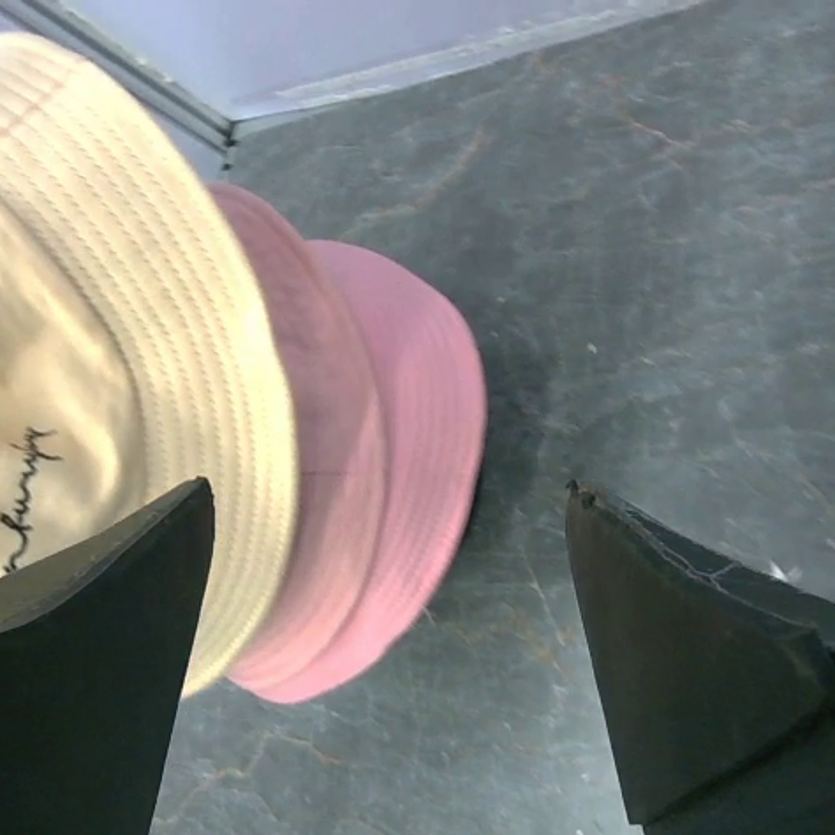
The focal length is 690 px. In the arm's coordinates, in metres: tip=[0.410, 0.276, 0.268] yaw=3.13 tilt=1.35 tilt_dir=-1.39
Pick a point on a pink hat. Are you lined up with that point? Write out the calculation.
Pink hat: pixel (344, 453)
Going straight down, the gripper lands at: (724, 611)
Gap right in the image ≈ -0.103 m
Gap up in the image ≈ 0.060 m
Image right, in the arm's axes = (cos(yaw), sin(yaw)) = (cos(3.13), sin(3.13)) = (-1.000, 0.012)
Image up, in the arm's axes = (-sin(yaw), cos(yaw)) = (-0.012, -1.000)
Move = gap right × image right + gap up × image up = -0.103 × (-1.000, 0.012) + 0.060 × (-0.012, -1.000) = (0.102, -0.061) m
New position = tip + move = (0.410, 0.276) + (0.102, -0.061) = (0.512, 0.215) m
Distance to move = √(0.102² + (-0.061)²) = 0.119 m
Lined up (within 0.02 m)? 0.119 ≥ 0.02, so no
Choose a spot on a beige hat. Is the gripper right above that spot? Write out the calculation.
Beige hat: pixel (53, 344)
Going straight down, the gripper lands at: (724, 611)
Gap right in the image ≈ -0.138 m
Gap up in the image ≈ 0.077 m
Image right, in the arm's axes = (cos(yaw), sin(yaw)) = (cos(3.13), sin(3.13)) = (-1.000, 0.012)
Image up, in the arm's axes = (-sin(yaw), cos(yaw)) = (-0.012, -1.000)
Move = gap right × image right + gap up × image up = -0.138 × (-1.000, 0.012) + 0.077 × (-0.012, -1.000) = (0.137, -0.079) m
New position = tip + move = (0.410, 0.276) + (0.137, -0.079) = (0.547, 0.197) m
Distance to move = √(0.137² + (-0.079)²) = 0.158 m
Lined up (within 0.02 m)? 0.158 ≥ 0.02, so no
